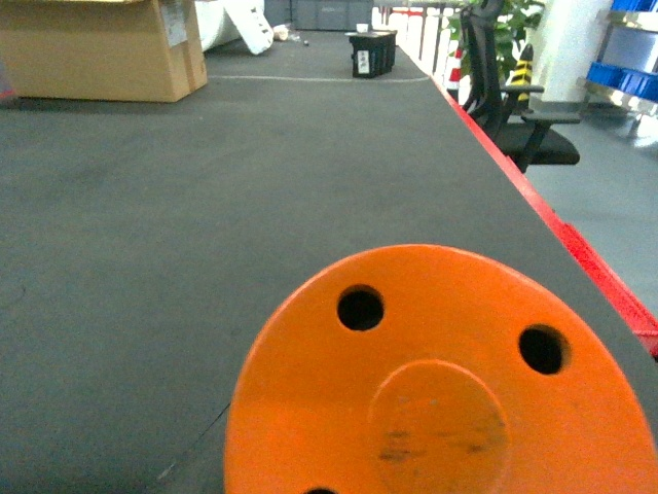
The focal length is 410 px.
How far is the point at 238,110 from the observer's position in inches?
41.71

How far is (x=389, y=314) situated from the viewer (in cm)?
8.4

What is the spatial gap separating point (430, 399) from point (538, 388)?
0.066 feet

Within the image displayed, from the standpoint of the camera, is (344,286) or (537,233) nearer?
(344,286)

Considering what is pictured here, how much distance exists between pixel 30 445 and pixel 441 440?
1.153ft

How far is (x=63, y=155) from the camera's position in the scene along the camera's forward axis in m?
0.786

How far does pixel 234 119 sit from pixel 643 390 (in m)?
0.935

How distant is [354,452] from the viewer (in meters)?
0.076

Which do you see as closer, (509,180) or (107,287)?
(107,287)

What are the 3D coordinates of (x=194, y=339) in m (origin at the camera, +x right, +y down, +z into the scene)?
(-0.134, 0.078, 0.391)

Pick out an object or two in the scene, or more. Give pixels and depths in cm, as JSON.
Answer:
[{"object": "orange cap", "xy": [441, 381], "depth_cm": 7.9}]

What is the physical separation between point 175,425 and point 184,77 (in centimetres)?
108.7

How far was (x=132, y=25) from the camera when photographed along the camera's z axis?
1007 mm

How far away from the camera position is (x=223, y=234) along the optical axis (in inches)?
21.76

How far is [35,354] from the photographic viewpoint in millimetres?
373

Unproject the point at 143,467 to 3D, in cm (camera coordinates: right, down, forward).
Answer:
(-13.6, 15.0, 29.2)

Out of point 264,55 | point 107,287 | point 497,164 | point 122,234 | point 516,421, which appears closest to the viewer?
point 516,421

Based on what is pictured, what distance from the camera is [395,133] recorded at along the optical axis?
0.933 meters
